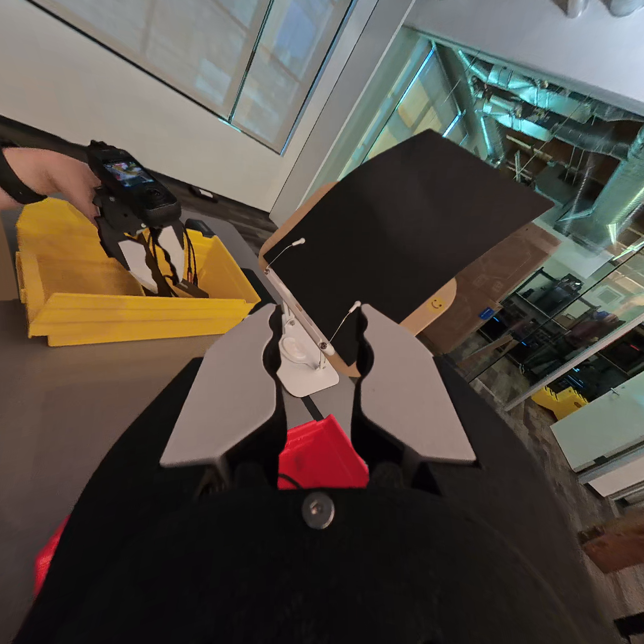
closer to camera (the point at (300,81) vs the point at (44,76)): The point at (44,76)
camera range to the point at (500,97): 10.9 ft
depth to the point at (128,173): 1.0 ft
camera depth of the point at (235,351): 0.3 ft
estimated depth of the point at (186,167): 9.0 ft
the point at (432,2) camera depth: 8.2 ft
